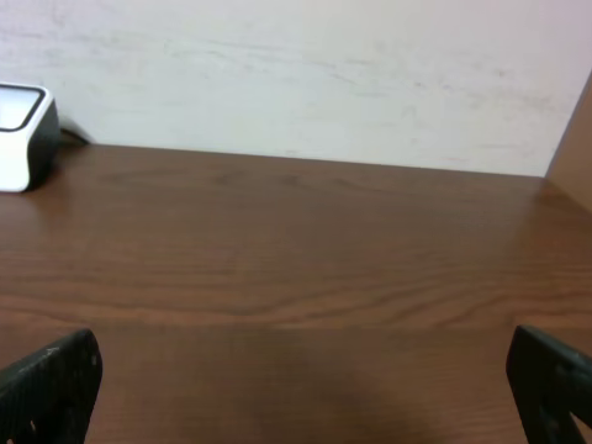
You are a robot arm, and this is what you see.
Find the distance between pixel column 460, row 56 and the camera. Answer in mm. Roughly is fine. Leave out the unit.

558

Find the distance between pixel column 370, row 232 and the camera. Answer in mm. Roughly is fine. Leave out the unit.

458

Find the distance between pixel column 274, row 260 and the camera. Answer in mm. Roughly is fine. Leave out the unit.

391

Find the distance between pixel column 305, row 111 and the camera. Answer in mm. Roughly is fine. Leave out the unit.

579

Find the distance between pixel column 387, row 329 and the camera. Answer in mm. Roughly is fine. Leave out the unit.

330

Find the distance between pixel column 375, row 423 and the camera. Answer in mm. Roughly is fine. Leave out the unit.

257

